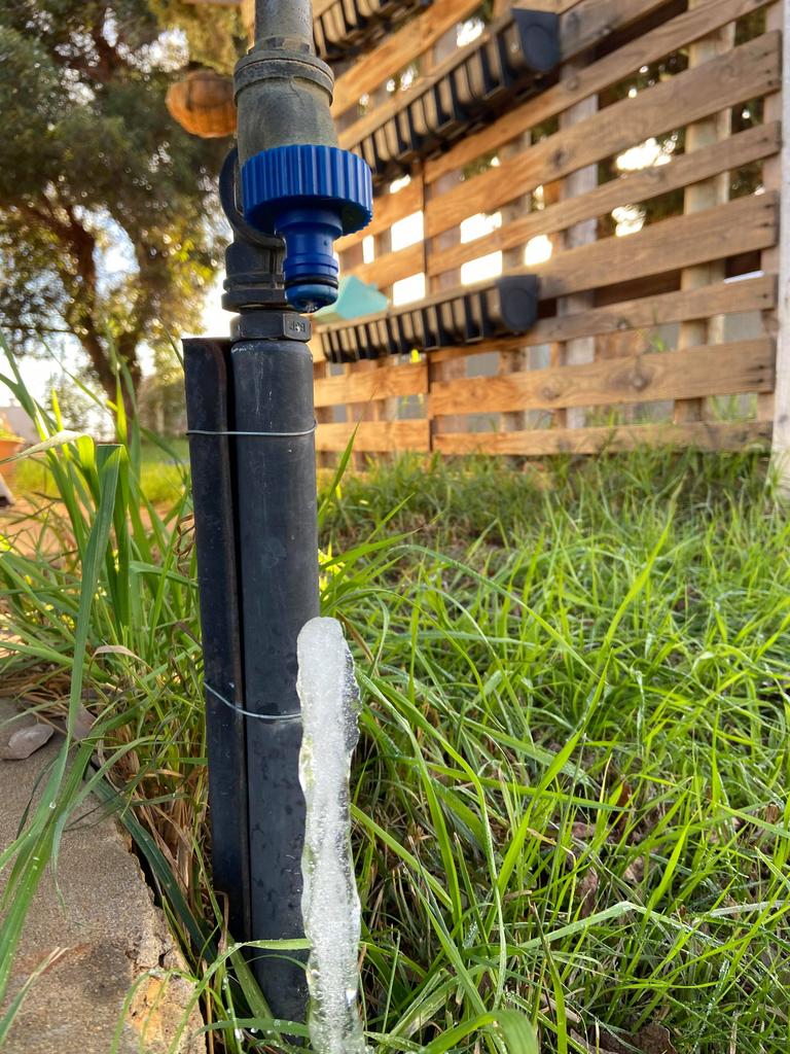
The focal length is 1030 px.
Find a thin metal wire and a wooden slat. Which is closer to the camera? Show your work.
Thin metal wire: at (256, 433), depth ≈ 57.3 cm
Wooden slat: at (574, 208), depth ≈ 187.5 cm
Comparison: 57.3 < 187.5
Answer: thin metal wire
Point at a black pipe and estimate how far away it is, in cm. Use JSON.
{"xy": [273, 634], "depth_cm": 58.3}
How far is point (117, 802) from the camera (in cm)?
65.1
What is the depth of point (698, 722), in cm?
87.8
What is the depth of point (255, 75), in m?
0.537
